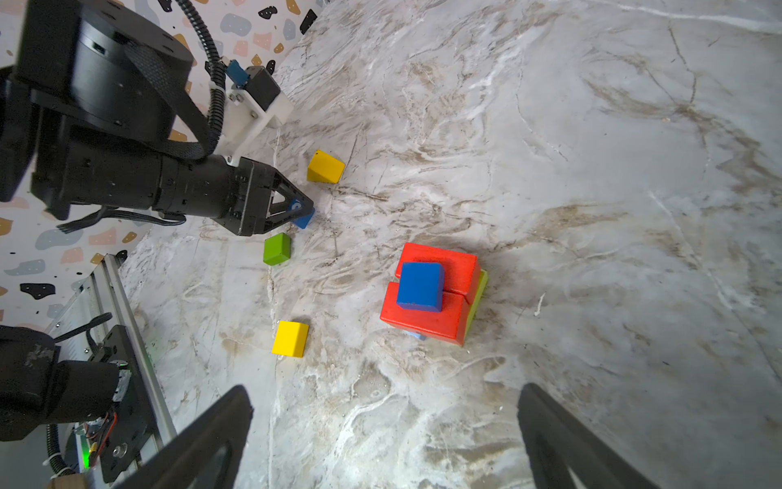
How wide does the yellow cube at [291, 331] measure?
~3.2 cm
How far back from the lens is the yellow cube at [291, 331]?
~27.7 cm
I want to know how far the green brick at [278, 243] is from the camera.
~33.8 cm
